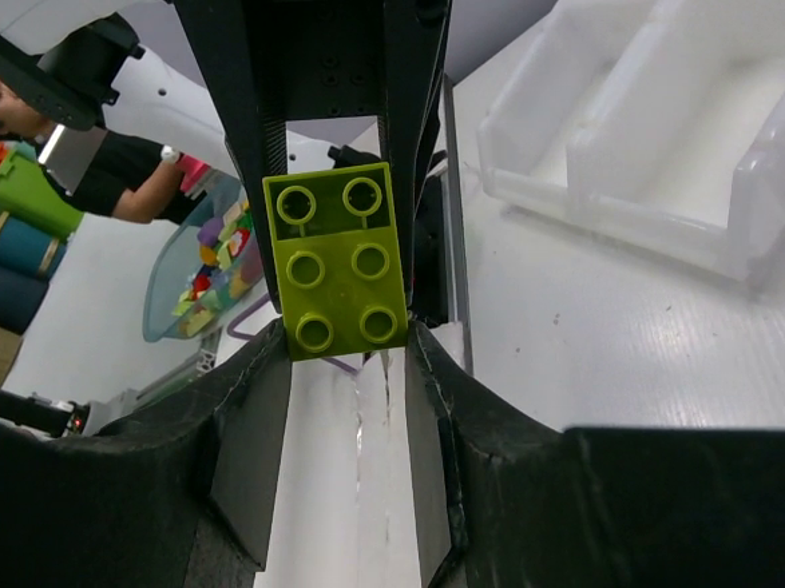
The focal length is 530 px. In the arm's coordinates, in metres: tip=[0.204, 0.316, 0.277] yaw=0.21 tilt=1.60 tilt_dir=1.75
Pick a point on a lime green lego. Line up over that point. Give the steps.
Lime green lego: at (332, 219)
Spot straight below the gripper: (702, 528)
Gap right in the image ≈ 0.022 m (measured parallel to the ground, though from here the point appears left of the landing spot)
Gap up in the image ≈ 0.008 m
Image right, in the arm's axes = (cos(yaw), sin(yaw)) = (cos(0.21), sin(0.21)) = (0.978, 0.208)
Image up, in the arm's axes = (-sin(yaw), cos(yaw)) = (-0.208, 0.978)
Move = gap right × image right + gap up × image up = 0.022 × (0.978, 0.208) + 0.008 × (-0.208, 0.978) = (0.020, 0.012) m
Goal = tip + move = (0.204, 0.316) + (0.020, 0.012) = (0.224, 0.328) m
Distance to move = √(0.020² + 0.012²) = 0.023 m
Already lined up (within 0.02 m)? 0.023 ≥ 0.02, so no
